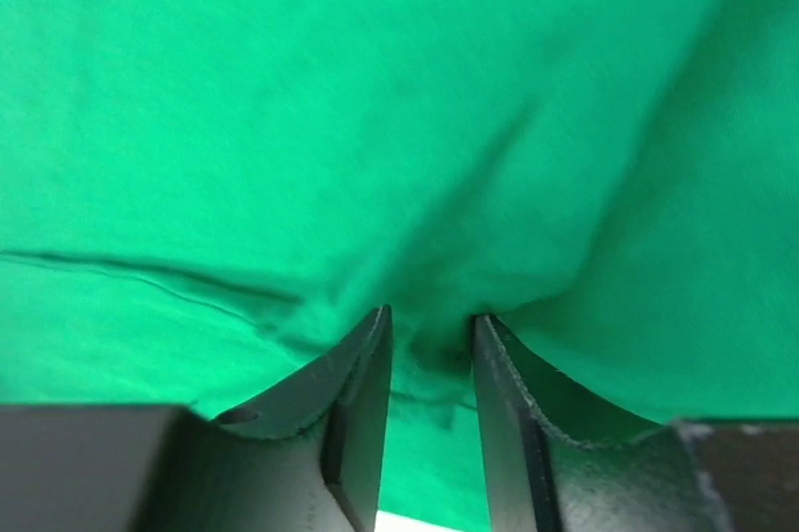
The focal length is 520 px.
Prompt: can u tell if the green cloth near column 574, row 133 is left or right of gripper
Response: right

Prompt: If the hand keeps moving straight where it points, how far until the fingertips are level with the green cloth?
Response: approximately 2.7 cm

